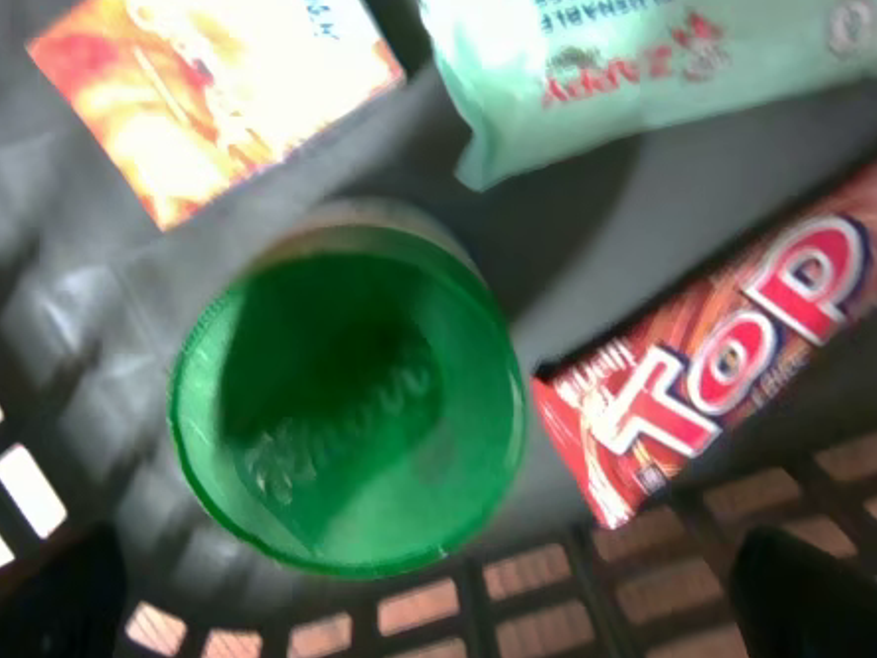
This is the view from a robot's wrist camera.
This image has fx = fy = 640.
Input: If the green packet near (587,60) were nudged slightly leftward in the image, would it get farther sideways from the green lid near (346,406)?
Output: No.
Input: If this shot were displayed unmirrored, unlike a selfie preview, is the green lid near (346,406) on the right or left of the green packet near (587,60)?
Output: Left.
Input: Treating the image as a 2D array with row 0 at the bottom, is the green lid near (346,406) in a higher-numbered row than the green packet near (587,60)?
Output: No.
